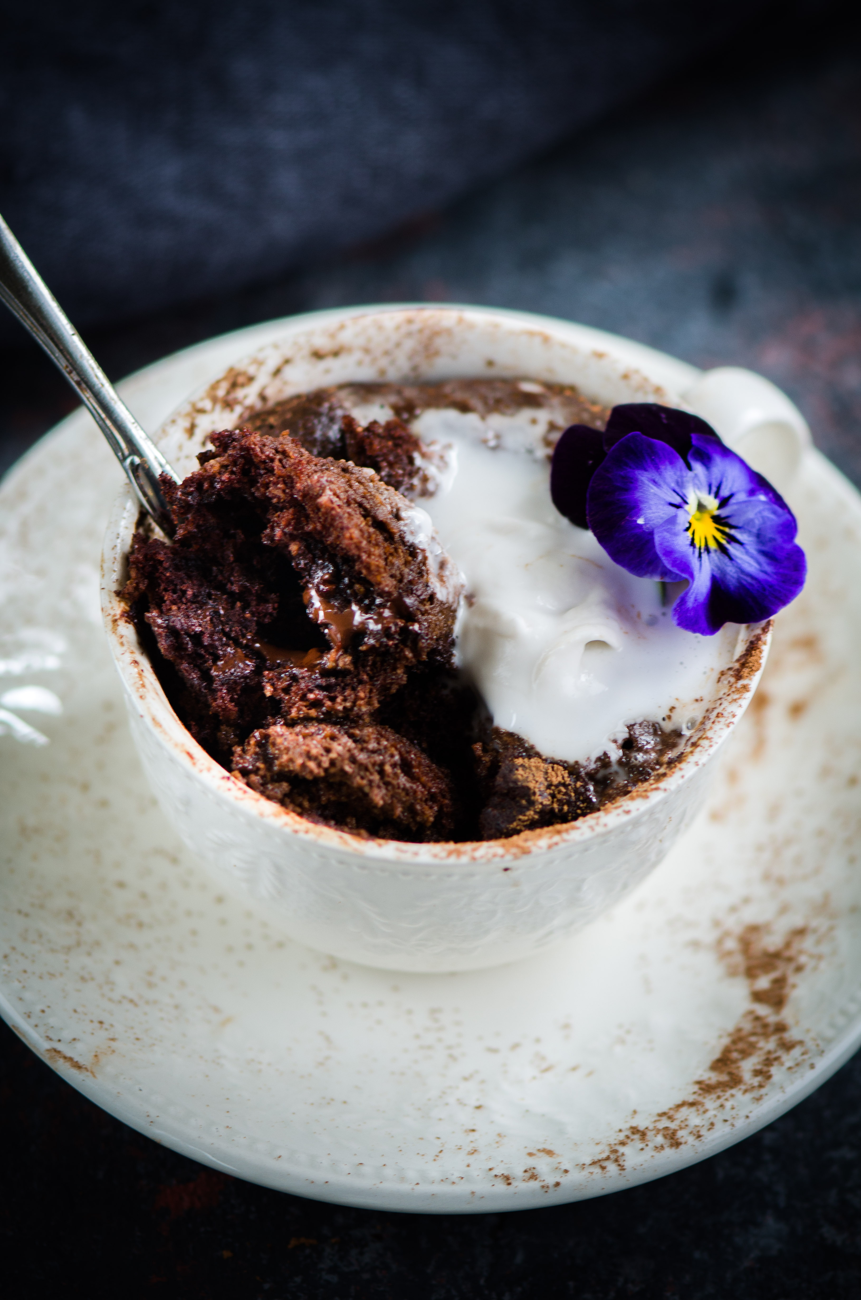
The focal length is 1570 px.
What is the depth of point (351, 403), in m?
0.236
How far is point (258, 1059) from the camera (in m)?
0.214
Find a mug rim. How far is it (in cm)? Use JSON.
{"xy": [403, 849], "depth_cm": 19.2}
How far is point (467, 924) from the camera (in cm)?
20.4
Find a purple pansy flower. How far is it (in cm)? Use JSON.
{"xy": [680, 514], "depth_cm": 21.7}
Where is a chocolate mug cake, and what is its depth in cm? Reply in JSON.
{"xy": [414, 618], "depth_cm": 20.7}
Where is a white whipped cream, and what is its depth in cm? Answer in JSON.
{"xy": [553, 602], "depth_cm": 21.4}
